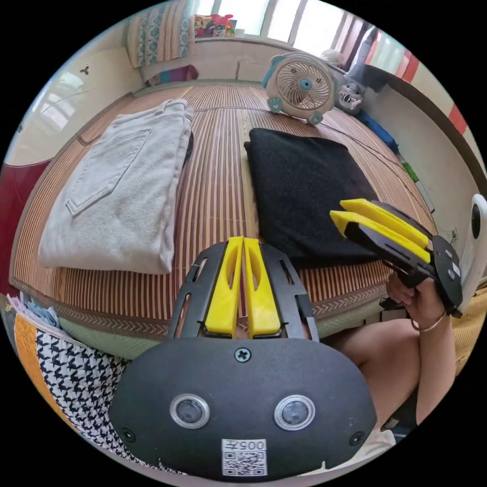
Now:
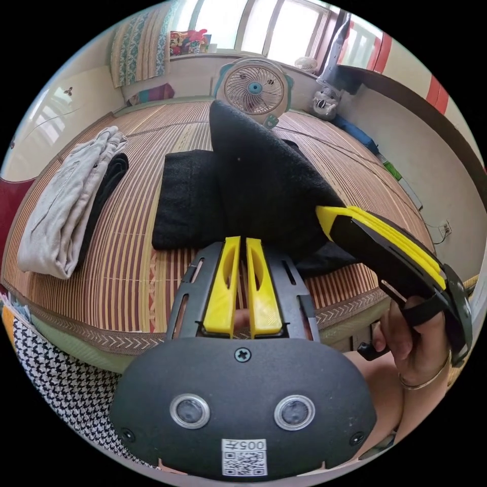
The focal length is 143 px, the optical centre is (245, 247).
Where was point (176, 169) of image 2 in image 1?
[262, 159]
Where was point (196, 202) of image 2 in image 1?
[290, 195]
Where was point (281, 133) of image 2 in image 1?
[321, 129]
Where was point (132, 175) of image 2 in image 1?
[203, 157]
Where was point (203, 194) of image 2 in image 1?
[294, 189]
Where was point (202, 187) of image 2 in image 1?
[291, 182]
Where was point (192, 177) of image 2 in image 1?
[278, 170]
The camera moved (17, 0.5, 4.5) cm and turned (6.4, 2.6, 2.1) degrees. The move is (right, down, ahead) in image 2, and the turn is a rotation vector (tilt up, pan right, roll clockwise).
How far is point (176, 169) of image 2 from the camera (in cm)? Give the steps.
In image 1: (262, 159)
Lens distortion: too large to triangulate
Depth by eye ≈ 26.8 cm
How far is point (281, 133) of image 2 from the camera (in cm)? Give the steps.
In image 1: (321, 129)
Lens distortion: too large to triangulate
Depth by eye ≈ 51.8 cm
